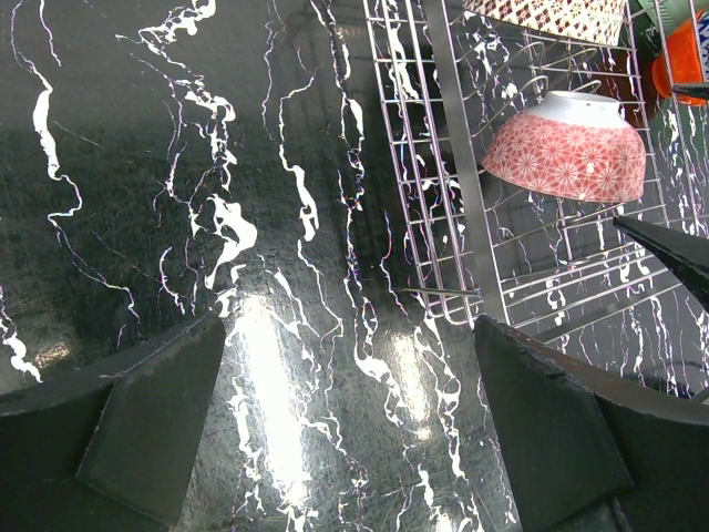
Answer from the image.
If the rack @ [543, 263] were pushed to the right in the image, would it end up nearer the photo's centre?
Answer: no
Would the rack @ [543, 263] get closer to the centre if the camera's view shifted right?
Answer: yes
